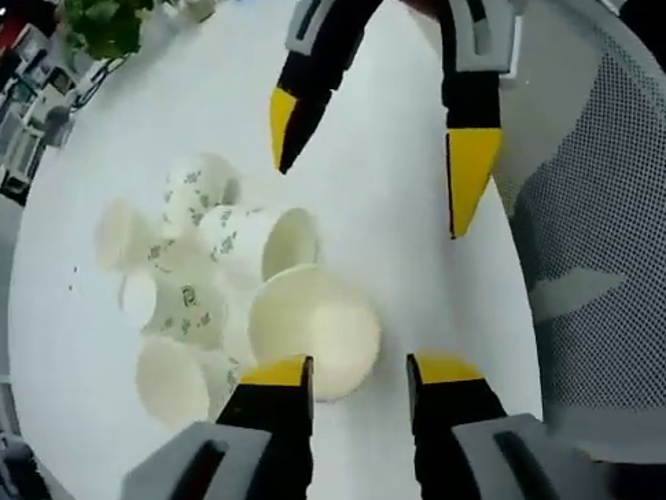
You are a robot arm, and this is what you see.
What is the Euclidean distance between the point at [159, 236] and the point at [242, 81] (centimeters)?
25.5
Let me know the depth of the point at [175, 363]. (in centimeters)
17.2
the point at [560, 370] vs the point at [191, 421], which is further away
point at [560, 370]
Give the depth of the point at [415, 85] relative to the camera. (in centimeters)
28.5
